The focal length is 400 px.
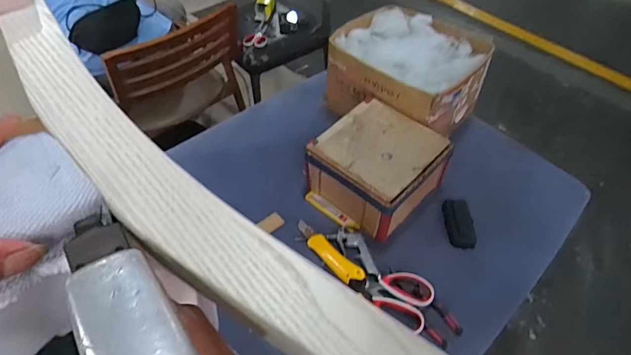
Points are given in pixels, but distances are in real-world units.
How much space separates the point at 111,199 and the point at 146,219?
27mm

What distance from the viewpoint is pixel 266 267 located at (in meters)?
0.220

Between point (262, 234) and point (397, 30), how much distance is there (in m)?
0.863

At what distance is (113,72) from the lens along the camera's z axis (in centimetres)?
116.8

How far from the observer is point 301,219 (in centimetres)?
82.7

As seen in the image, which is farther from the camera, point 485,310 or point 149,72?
point 149,72

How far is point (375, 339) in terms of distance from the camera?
20.2 cm

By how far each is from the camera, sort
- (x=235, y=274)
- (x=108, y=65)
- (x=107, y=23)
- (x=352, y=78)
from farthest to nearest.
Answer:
(x=107, y=23) → (x=108, y=65) → (x=352, y=78) → (x=235, y=274)

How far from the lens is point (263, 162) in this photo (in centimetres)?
93.6

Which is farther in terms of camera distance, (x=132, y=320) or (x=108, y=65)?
(x=108, y=65)

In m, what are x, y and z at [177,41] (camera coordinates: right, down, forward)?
(-0.439, -0.433, 1.272)

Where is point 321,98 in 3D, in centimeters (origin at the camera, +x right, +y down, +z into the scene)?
(1.6, -21.0, 105.6)

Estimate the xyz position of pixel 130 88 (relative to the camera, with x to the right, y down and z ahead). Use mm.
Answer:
(-576, -278, 1243)

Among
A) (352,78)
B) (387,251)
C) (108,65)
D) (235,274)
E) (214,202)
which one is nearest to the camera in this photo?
(235,274)

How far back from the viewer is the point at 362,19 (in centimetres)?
100.3

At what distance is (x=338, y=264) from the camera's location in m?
0.748

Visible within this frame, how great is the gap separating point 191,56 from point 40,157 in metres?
1.218

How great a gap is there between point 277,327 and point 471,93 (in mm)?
885

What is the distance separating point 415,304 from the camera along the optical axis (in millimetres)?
696

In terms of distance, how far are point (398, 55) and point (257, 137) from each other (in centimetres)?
39.0

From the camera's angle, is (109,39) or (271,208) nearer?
(271,208)

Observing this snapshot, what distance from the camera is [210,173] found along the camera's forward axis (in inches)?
35.63

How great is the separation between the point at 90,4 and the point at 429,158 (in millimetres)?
1364
